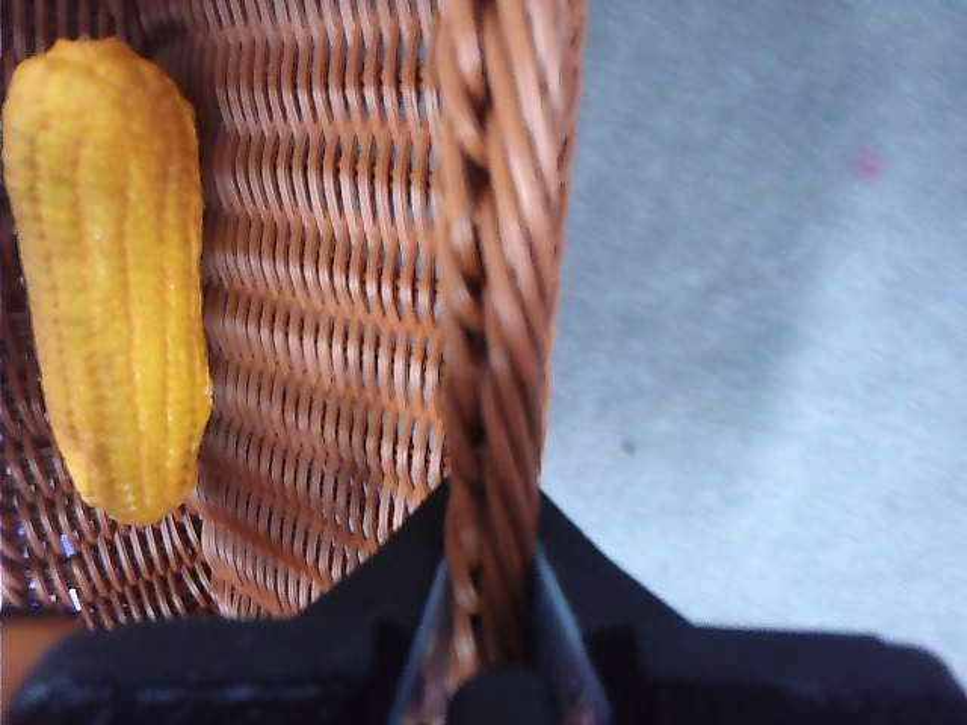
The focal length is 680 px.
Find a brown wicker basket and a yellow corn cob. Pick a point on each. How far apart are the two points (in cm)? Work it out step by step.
Brown wicker basket: pixel (387, 136), depth: about 16.5 cm
Yellow corn cob: pixel (101, 180), depth: about 17.2 cm
Gap in the image plane: about 7.3 cm
Depth gap = 17.2 - 16.5 = 0.7 cm
Distance = sqrt(gap in the image plane^2 + depth gap^2) = sqrt(7.3^2 + 0.7^2) = 7.3 cm
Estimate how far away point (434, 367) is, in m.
0.17
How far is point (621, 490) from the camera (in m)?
0.29
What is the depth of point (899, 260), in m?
0.24
